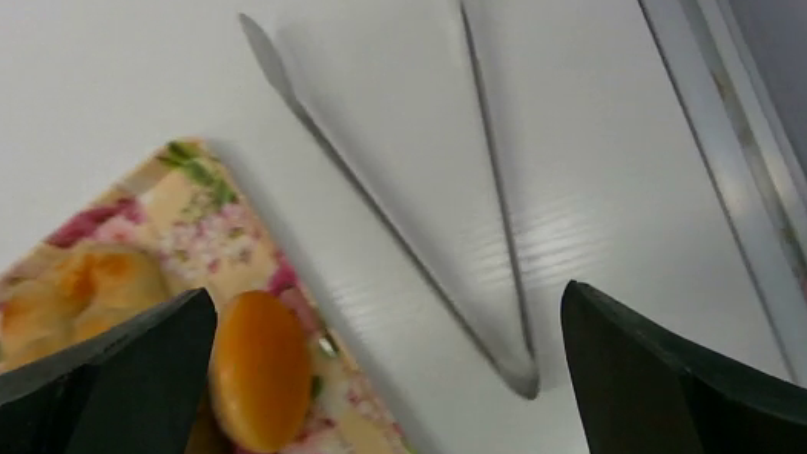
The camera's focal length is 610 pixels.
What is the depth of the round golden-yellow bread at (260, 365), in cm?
31.1
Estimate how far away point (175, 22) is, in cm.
40.3
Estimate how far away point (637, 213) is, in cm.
33.1
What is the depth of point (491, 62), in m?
0.358
